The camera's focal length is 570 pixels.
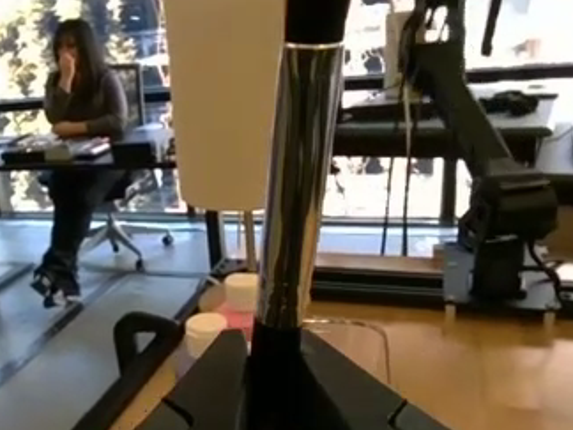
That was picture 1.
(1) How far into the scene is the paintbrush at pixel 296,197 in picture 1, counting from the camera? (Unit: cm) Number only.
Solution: 8
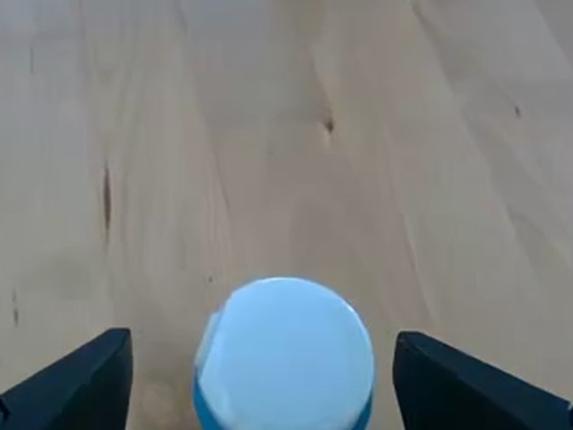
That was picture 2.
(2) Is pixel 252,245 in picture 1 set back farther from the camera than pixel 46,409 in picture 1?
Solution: Nope.
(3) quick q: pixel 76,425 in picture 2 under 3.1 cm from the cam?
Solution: Nope.
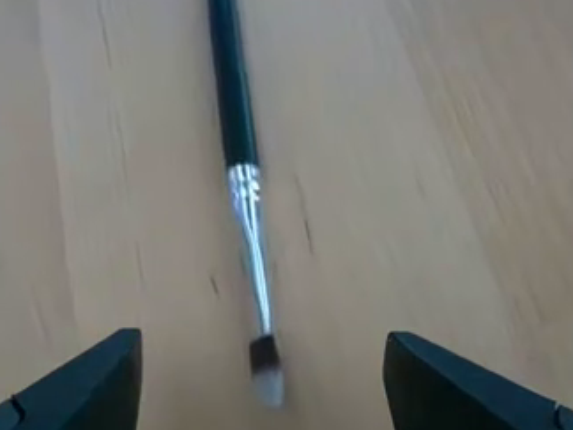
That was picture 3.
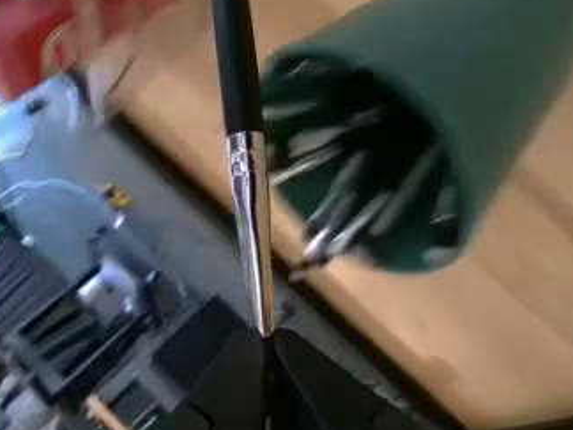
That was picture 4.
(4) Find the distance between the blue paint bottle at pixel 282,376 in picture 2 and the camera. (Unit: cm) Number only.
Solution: 9
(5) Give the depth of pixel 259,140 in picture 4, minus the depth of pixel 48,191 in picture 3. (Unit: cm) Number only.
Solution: -3
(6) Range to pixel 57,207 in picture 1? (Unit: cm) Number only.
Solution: 257
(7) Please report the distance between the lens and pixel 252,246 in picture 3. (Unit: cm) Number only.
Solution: 13
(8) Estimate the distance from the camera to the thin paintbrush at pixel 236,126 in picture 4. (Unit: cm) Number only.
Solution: 11
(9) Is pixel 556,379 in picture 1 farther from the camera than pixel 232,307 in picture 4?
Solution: Nope.
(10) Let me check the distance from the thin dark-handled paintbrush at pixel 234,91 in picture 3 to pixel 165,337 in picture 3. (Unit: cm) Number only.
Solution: 6
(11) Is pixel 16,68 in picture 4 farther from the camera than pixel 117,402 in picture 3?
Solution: Yep.
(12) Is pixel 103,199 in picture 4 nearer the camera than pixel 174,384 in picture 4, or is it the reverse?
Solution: pixel 174,384 in picture 4
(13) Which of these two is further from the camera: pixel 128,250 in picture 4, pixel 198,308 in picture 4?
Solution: pixel 128,250 in picture 4
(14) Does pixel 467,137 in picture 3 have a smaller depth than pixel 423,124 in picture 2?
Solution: Yep.
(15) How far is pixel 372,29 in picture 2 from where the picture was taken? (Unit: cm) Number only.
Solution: 25
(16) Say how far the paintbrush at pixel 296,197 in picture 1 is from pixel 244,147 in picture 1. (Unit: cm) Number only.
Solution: 52
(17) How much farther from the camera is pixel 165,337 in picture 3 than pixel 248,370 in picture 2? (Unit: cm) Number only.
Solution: 4
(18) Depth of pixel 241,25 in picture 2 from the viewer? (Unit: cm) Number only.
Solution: 25
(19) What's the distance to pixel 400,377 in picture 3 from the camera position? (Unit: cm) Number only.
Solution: 10
